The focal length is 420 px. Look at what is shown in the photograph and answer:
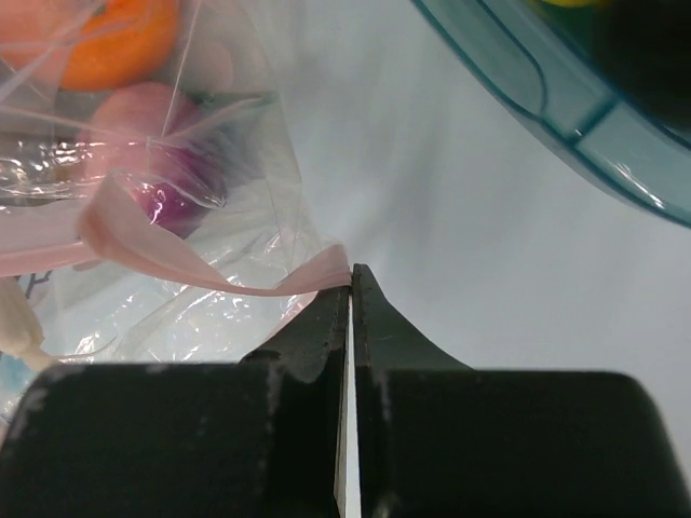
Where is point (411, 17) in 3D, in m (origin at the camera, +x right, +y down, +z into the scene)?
(0.030, -0.109, 0.207)

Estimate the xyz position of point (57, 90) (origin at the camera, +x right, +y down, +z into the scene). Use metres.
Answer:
(-0.169, -0.086, 0.241)

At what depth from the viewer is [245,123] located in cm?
22.2

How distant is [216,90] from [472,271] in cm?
16.4

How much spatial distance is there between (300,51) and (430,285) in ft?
0.465

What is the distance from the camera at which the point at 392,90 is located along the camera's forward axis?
0.708 ft

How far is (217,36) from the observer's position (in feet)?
0.712

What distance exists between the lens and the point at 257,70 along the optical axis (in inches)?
8.74

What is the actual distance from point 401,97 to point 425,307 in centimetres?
11.1

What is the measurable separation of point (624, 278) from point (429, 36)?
15.4 centimetres

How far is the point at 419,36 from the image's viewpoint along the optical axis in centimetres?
20.8

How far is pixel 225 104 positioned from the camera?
22.0 cm

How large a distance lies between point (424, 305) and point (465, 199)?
6.2 centimetres

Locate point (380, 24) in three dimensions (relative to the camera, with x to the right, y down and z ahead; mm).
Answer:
(15, -108, 212)

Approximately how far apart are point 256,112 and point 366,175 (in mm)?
67

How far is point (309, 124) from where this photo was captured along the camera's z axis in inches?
9.00

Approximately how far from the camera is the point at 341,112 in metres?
0.224

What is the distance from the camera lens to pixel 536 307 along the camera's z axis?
0.713 feet
